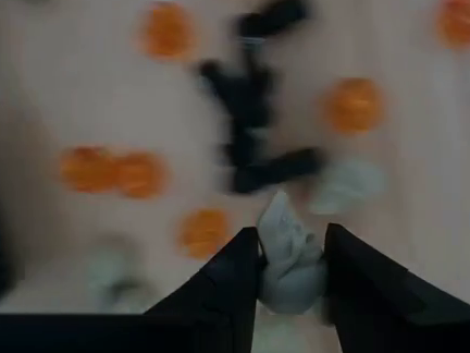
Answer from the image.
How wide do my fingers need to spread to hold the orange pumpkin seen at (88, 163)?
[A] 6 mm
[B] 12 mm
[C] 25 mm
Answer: C
